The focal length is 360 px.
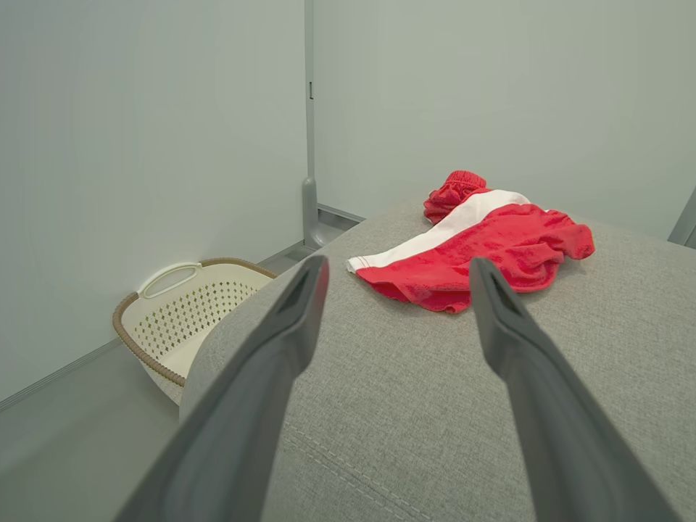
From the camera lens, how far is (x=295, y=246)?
0.910 m

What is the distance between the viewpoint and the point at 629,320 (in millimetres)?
276

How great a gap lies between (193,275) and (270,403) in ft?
2.215

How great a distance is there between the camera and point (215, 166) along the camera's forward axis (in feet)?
2.127

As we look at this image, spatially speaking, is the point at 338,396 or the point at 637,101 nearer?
the point at 338,396

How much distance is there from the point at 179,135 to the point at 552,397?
0.638m

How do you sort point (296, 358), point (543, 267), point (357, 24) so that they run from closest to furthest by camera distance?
point (296, 358)
point (543, 267)
point (357, 24)

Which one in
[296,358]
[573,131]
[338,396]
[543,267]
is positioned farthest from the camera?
[573,131]

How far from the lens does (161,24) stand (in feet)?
1.617

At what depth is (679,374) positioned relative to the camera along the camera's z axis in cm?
22.9

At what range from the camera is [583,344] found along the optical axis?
256 millimetres

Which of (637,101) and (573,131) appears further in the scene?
(573,131)

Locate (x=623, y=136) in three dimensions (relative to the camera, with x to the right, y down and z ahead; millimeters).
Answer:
(556, -252, 640)

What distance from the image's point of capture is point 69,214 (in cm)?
50.4

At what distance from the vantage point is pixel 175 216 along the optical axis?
62.6cm

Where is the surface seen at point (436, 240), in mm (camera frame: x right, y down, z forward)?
(91, -22, 357)

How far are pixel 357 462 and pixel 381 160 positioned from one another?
0.868 m

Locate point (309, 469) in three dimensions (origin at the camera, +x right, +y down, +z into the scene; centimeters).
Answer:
(-2.2, 11.9, 20.7)

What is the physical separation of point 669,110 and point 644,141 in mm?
67

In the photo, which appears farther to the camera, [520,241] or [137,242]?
[137,242]

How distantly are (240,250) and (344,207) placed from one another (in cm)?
43.3

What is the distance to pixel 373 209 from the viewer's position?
1.054 meters

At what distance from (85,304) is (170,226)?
167 millimetres
